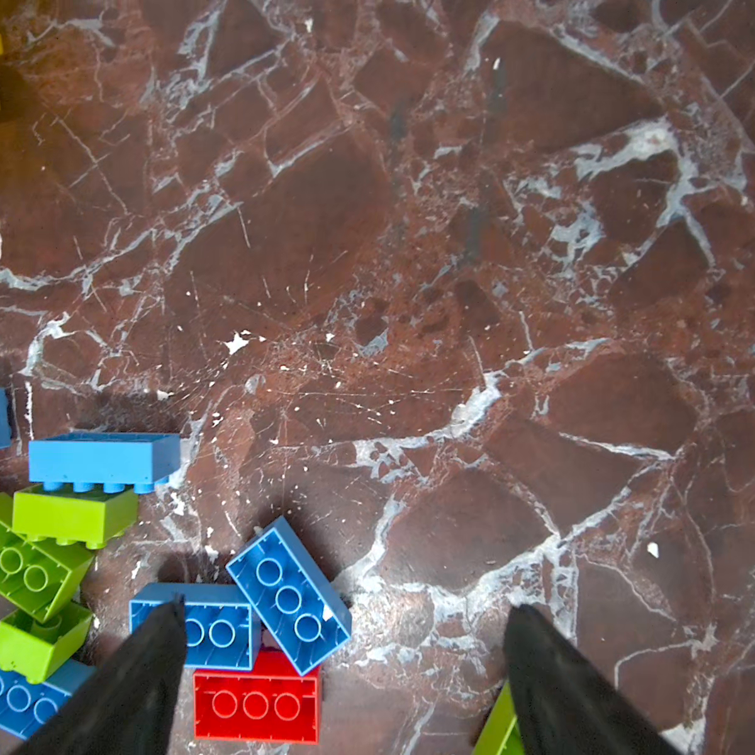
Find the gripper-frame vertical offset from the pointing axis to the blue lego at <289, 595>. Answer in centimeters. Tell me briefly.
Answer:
Move the gripper 10.3 cm down.
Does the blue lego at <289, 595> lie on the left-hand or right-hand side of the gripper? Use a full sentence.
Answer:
To bring the tool in line with the blue lego at <289, 595>, nudge it left.
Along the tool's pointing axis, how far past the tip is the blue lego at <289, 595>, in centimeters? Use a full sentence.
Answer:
Moving straight along its axis, the tool tip reaches the level of the blue lego at <289, 595> after 8.7 cm.
